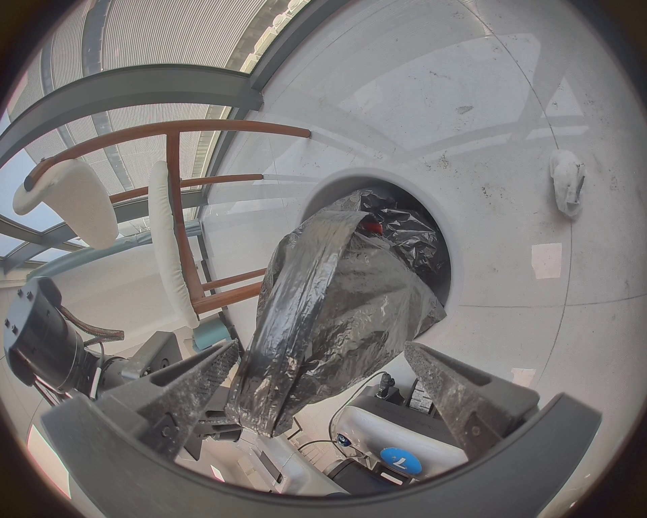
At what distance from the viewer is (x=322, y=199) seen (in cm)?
21.6

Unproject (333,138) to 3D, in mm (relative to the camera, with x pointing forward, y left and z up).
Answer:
(461, -32, 364)

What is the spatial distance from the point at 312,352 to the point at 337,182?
173 millimetres

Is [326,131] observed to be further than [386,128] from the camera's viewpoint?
Yes

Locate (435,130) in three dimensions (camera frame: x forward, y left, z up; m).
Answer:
(0.275, -0.240, 0.276)

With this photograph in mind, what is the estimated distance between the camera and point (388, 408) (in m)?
0.31

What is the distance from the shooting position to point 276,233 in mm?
784

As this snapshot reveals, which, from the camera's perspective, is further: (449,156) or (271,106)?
(271,106)

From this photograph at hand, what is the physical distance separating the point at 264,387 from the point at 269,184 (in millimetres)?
819

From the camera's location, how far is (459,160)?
26.4 centimetres

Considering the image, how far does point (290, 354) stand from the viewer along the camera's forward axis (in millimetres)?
82

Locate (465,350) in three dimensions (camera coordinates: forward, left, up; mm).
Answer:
(305, -336, -214)

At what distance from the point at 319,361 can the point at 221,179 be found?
0.80m

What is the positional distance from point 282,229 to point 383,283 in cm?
68.1

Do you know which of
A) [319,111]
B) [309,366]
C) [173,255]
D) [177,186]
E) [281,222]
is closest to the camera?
[309,366]

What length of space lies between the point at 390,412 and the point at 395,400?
4.81 inches

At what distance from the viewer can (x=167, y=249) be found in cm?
23.3

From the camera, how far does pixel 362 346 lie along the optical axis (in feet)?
0.31

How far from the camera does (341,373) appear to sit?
0.09 m

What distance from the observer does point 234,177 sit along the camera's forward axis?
0.68 metres

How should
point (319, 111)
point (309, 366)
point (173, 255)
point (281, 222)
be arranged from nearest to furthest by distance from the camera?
point (309, 366) → point (173, 255) → point (319, 111) → point (281, 222)

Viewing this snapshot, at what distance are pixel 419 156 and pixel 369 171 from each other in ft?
0.91

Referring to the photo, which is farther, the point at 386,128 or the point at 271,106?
the point at 271,106
